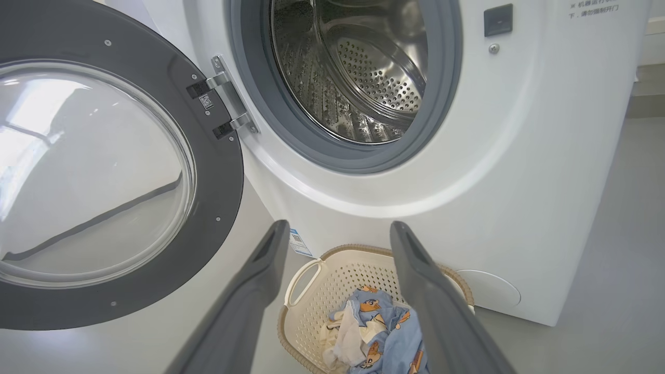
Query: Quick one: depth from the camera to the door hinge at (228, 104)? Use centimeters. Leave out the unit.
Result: 47.0
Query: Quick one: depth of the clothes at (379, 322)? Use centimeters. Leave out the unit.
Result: 43.7
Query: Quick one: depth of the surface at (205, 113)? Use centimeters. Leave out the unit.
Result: 44.3
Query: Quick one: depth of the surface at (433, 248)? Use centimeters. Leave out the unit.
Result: 42.6
